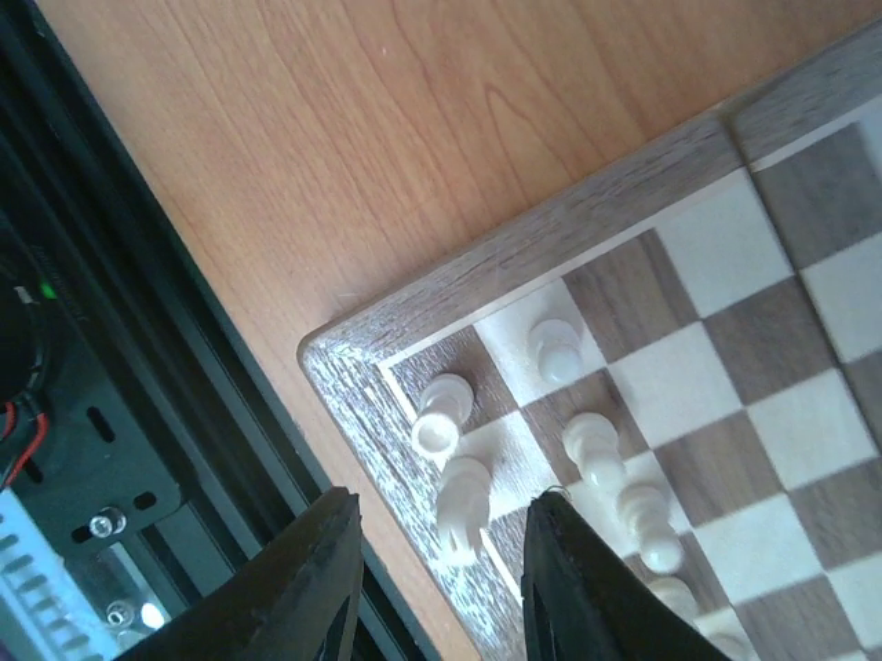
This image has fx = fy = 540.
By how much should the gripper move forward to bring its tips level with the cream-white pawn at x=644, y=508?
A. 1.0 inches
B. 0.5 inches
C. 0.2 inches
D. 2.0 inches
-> D.
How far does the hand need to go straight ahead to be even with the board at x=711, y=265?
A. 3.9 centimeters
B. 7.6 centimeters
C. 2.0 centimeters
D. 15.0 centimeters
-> B.
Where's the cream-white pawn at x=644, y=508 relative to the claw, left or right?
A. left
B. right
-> B.
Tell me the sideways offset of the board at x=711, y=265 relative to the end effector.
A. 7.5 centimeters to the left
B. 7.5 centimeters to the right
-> B.
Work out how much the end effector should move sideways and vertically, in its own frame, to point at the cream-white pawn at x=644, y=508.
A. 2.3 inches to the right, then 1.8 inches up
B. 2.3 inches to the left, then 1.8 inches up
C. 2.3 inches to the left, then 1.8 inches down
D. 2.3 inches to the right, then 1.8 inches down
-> D.
